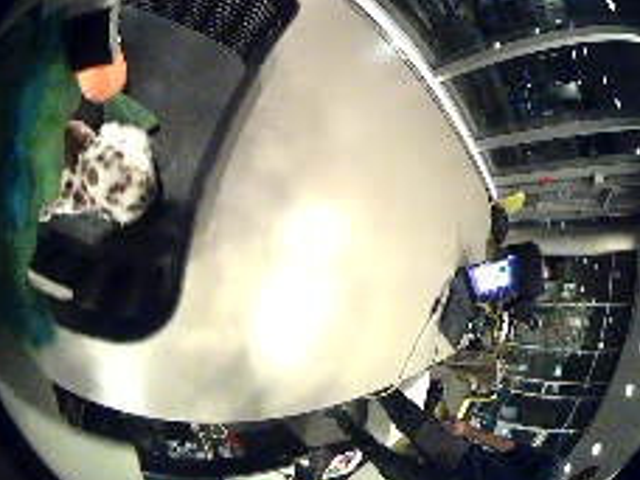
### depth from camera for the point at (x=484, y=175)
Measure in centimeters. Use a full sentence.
The point at (x=484, y=175) lies at roughly 229.1 centimeters from the camera.

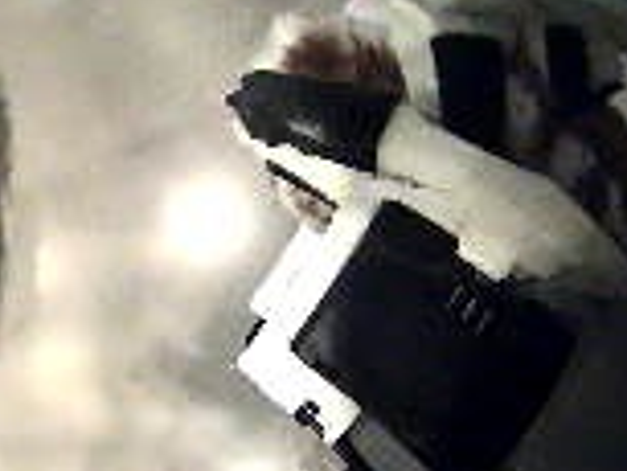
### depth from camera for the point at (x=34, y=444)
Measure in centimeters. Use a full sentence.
The point at (x=34, y=444) lies at roughly 10.8 centimeters from the camera.

